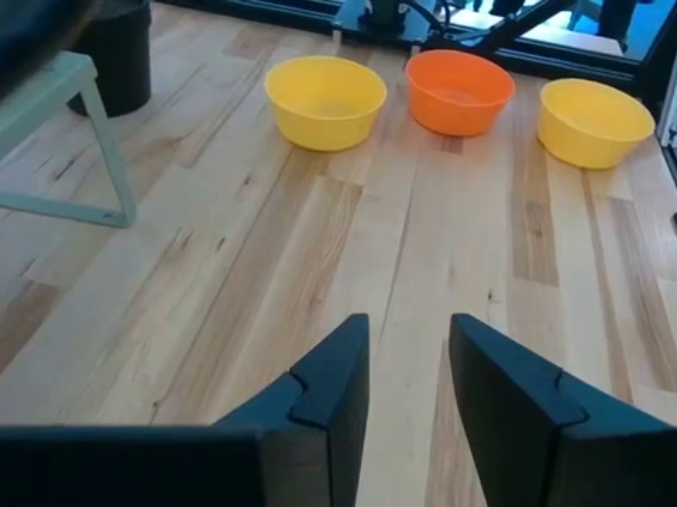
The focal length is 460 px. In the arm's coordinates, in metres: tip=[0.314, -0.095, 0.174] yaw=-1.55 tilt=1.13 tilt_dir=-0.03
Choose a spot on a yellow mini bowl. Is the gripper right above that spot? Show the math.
Yellow mini bowl: at (326, 90)
Going straight down, the gripper lands: below the picture
Gap right in the picture ≈ -0.046 m
Gap up in the picture ≈ 0.411 m
Picture right, in the arm's axes = (cos(yaw), sin(yaw)) = (cos(-1.55), sin(-1.55)) = (0.021, -1.000)
Picture up, in the arm's axes = (-sin(yaw), cos(yaw)) = (1.000, 0.021)
Move = gap right × picture right + gap up × picture up = -0.046 × (0.021, -1.000) + 0.411 × (1.000, 0.021) = (0.410, 0.055) m
New position = tip + move = (0.314, -0.095) + (0.410, 0.055) = (0.724, -0.040) m
Distance to move = √(0.410² + 0.055²) = 0.414 m
Lined up (within 0.02 m)? 0.414 ≥ 0.02, so no
